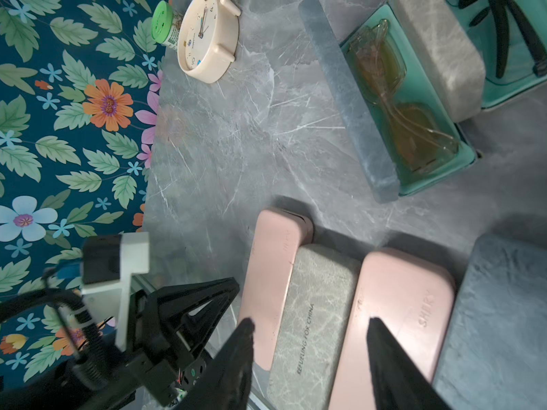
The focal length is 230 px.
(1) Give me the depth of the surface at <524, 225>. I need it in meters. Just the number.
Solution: 0.137
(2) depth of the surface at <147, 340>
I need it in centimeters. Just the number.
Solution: 23.1
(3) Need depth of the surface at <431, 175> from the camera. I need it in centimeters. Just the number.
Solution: 16.9
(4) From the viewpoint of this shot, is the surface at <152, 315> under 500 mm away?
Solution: yes
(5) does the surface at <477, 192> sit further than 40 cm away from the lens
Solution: no
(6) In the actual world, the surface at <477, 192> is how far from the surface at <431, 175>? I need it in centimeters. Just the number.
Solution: 3.3
